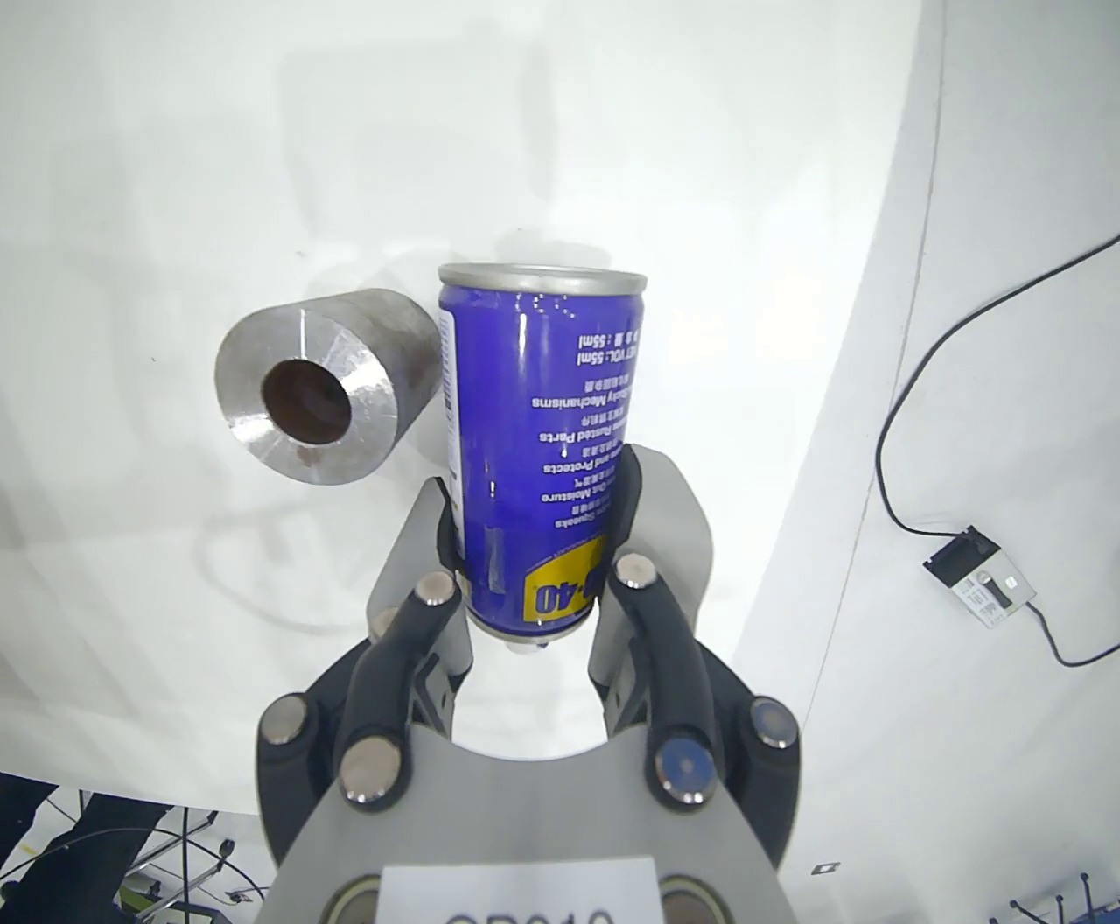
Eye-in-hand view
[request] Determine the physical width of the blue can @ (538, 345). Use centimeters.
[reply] My estimate is 3.9 centimetres.
